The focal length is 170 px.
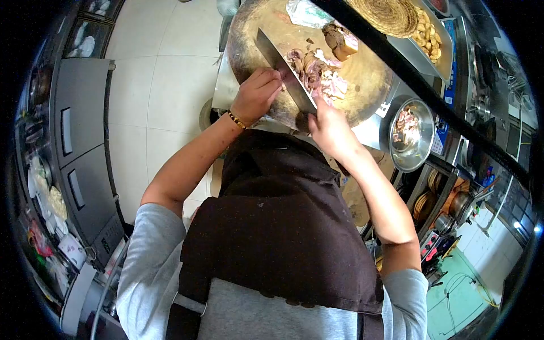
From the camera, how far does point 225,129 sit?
12.21 inches

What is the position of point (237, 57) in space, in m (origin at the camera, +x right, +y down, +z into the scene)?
(-0.082, -0.238, 0.296)

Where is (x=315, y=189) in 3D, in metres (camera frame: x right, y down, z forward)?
(0.060, 0.027, 0.265)

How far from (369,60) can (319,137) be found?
28.2cm

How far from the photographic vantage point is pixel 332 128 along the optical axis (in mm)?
250

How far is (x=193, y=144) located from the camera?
0.296 meters

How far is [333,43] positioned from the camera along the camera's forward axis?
28.4 centimetres

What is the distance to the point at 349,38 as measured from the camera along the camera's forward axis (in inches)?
10.38

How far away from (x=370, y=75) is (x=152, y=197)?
0.541m

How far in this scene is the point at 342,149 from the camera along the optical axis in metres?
0.251

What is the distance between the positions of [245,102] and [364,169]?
0.235m

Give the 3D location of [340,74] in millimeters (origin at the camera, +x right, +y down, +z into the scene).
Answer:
(147, -226, 338)

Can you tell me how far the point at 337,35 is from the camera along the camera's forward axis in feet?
0.865

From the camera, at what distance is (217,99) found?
1.388ft

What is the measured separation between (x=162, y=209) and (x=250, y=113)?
0.755ft

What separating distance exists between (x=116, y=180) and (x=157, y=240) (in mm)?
1723

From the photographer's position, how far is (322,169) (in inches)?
13.27
